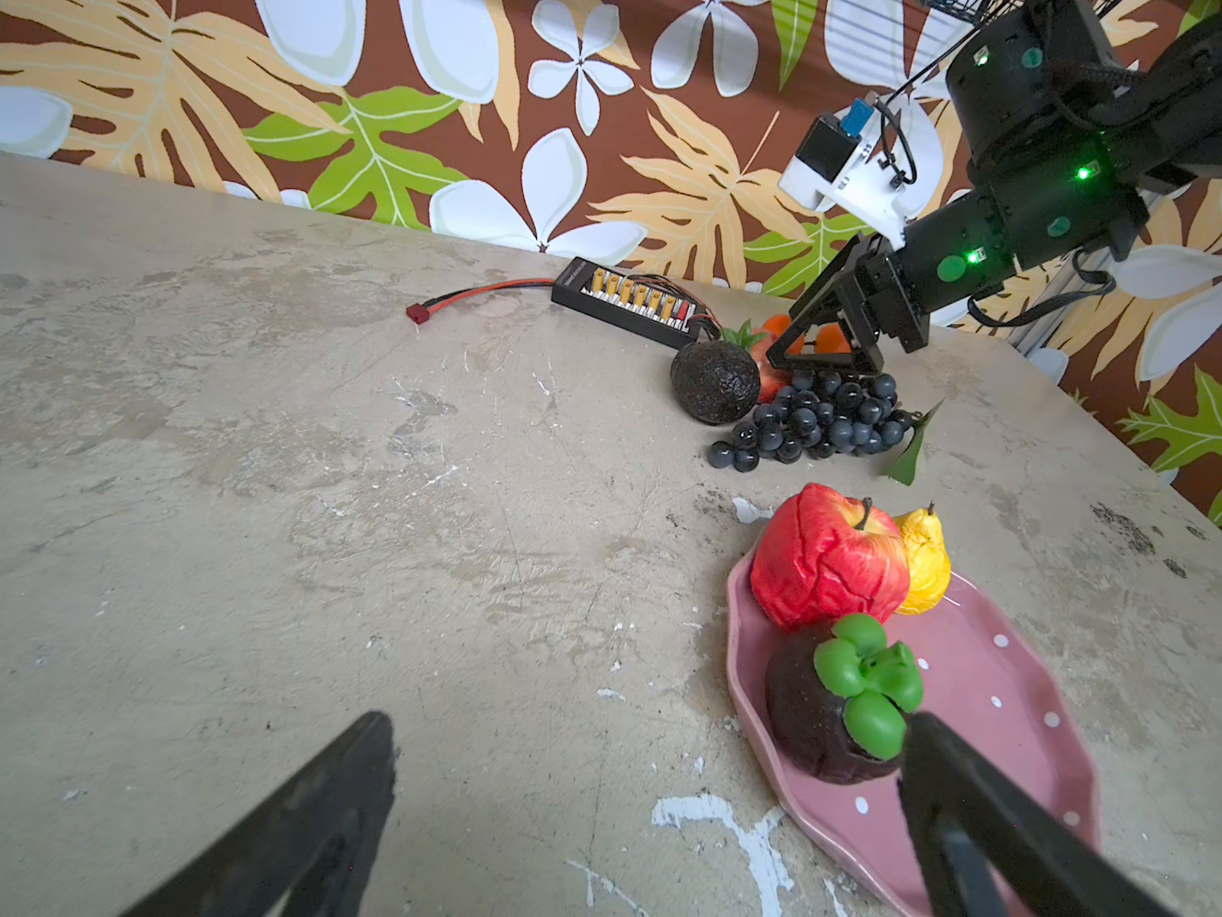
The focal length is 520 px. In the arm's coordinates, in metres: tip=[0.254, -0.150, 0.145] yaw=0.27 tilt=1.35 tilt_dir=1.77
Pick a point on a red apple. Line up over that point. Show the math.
Red apple: pixel (831, 568)
Spot straight below the gripper: (538, 916)
Gap right in the image: about 0.107 m
Gap up in the image: about 0.108 m
Image right, in the arm's axes = (cos(yaw), sin(yaw)) = (cos(0.27), sin(0.27)) = (0.964, 0.267)
Image up, in the arm's axes = (-sin(yaw), cos(yaw)) = (-0.267, 0.964)
Move = gap right * image right + gap up * image up = 0.107 * (0.964, 0.267) + 0.108 * (-0.267, 0.964) = (0.074, 0.133) m
Goal = tip + move = (0.254, -0.150) + (0.074, 0.133) = (0.328, -0.017) m
Length of the move = sqrt(0.074^2 + 0.133^2) = 0.152 m
Lined up before moving (within 0.02 m)? 0.152 >= 0.02, so no
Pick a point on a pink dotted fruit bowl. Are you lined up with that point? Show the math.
Pink dotted fruit bowl: pixel (994, 695)
Spot straight below the gripper: (538, 916)
Gap right in the image: about 0.238 m
Gap up in the image: about 0.097 m
Image right, in the arm's axes = (cos(yaw), sin(yaw)) = (cos(0.27), sin(0.27)) = (0.964, 0.267)
Image up, in the arm's axes = (-sin(yaw), cos(yaw)) = (-0.267, 0.964)
Move = gap right * image right + gap up * image up = 0.238 * (0.964, 0.267) + 0.097 * (-0.267, 0.964) = (0.204, 0.157) m
Goal = tip + move = (0.254, -0.150) + (0.204, 0.157) = (0.458, 0.007) m
Length of the move = sqrt(0.204^2 + 0.157^2) = 0.257 m
Lined up (within 0.02 m)? 0.257 >= 0.02, so no
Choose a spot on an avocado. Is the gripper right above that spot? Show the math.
Avocado: pixel (714, 371)
Spot straight below the gripper: (538, 916)
Gap right in the image: about 0.073 m
Gap up in the image: about 0.275 m
Image right, in the arm's axes = (cos(yaw), sin(yaw)) = (cos(0.27), sin(0.27)) = (0.964, 0.267)
Image up, in the arm's axes = (-sin(yaw), cos(yaw)) = (-0.267, 0.964)
Move = gap right * image right + gap up * image up = 0.073 * (0.964, 0.267) + 0.275 * (-0.267, 0.964) = (-0.003, 0.285) m
Goal = tip + move = (0.254, -0.150) + (-0.003, 0.285) = (0.251, 0.135) m
Length of the move = sqrt((-0.003)^2 + 0.285^2) = 0.285 m
Lined up (within 0.02 m)? 0.285 >= 0.02, so no
